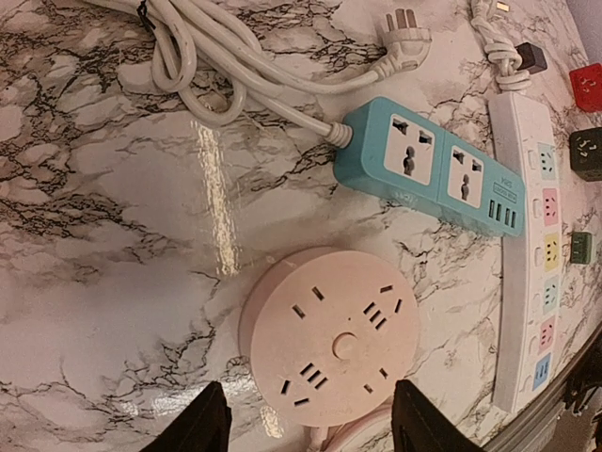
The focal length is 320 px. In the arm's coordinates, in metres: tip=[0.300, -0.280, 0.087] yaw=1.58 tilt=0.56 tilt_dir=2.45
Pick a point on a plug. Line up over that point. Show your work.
Plug: at (406, 41)
Where the gripper would land: (268, 345)
Error right in the picture ~ 0.095 m
Error up in the picture ~ 0.176 m
Picture right, in the arm's axes = (cos(yaw), sin(yaw)) = (cos(1.58), sin(1.58)) = (-0.009, 1.000)
Picture up, in the arm's axes = (-sin(yaw), cos(yaw)) = (-1.000, -0.009)
Move = error right * picture right + error up * picture up = 0.095 * (-0.009, 1.000) + 0.176 * (-1.000, -0.009) = (-0.177, 0.093) m
New position = tip + move = (0.300, -0.280) + (-0.177, 0.093) = (0.123, -0.187) m
Length of the move = sqrt((-0.177)**2 + 0.093**2) = 0.200 m
Lined up to begin with (within 0.02 m)? 0.200 >= 0.02, so no
